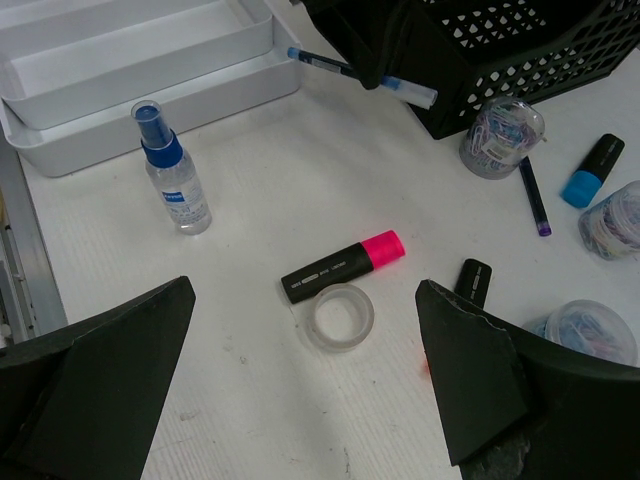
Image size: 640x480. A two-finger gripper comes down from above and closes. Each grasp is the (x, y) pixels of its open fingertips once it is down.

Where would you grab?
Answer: [[127, 143], [195, 155]]

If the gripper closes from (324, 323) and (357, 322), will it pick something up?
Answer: No

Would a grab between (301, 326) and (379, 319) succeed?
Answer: Yes

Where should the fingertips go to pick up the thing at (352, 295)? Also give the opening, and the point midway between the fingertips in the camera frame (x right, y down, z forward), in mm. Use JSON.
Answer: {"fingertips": [[305, 342], [374, 297]], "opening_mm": 67, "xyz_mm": [16, 58, 309]}

